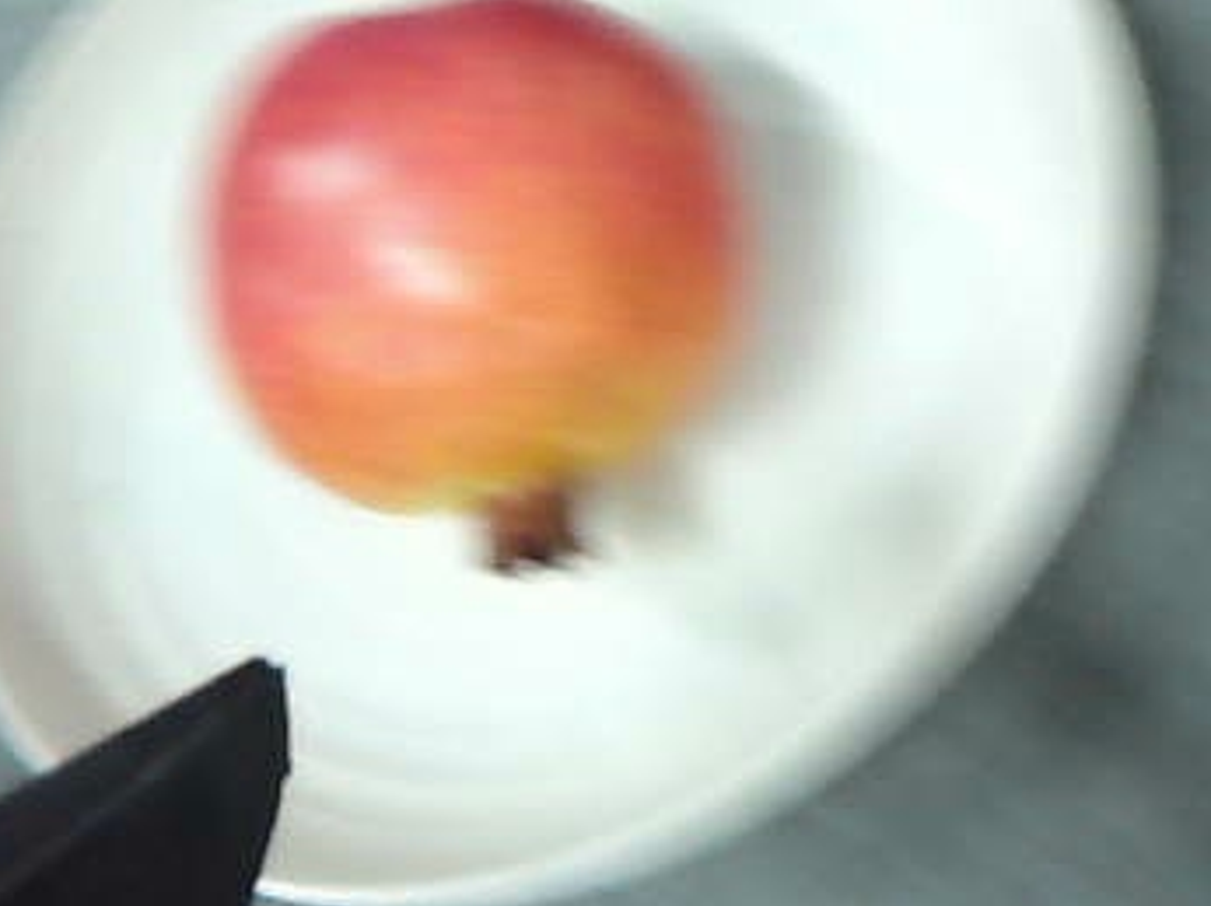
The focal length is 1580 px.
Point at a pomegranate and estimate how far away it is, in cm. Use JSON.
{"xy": [474, 243], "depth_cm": 19.6}
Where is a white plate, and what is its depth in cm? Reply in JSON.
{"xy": [904, 33], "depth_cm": 26.9}
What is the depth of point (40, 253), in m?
0.28
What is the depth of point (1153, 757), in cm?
22.3
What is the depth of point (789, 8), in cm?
28.1
